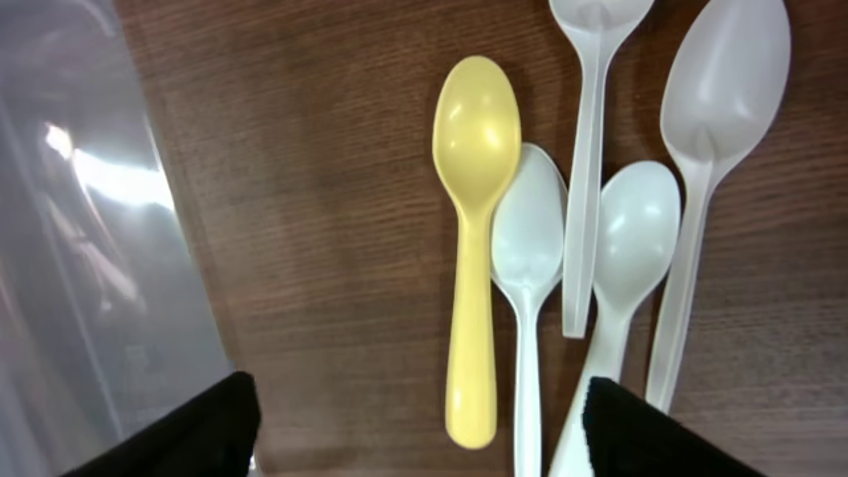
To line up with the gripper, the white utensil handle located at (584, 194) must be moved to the left in this image.
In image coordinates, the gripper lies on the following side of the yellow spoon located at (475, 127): left.
